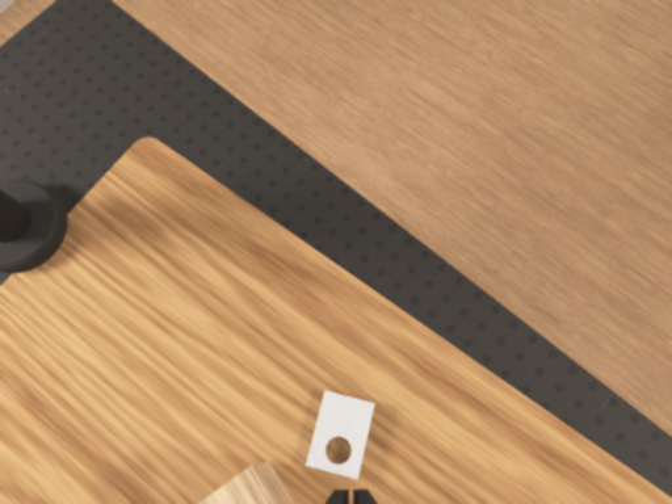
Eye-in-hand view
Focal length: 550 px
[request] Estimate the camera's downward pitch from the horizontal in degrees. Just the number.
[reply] 71
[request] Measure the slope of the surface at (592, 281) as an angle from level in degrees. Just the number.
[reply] 0
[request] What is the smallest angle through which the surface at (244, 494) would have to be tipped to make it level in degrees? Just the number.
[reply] 0
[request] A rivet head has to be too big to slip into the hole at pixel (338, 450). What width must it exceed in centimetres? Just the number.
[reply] 2.2
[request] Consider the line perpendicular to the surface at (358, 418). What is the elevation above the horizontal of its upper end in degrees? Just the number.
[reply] 90
